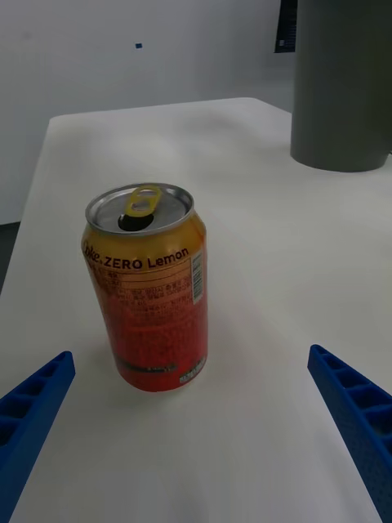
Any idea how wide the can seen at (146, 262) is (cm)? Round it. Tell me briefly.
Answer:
6 cm, roughly.
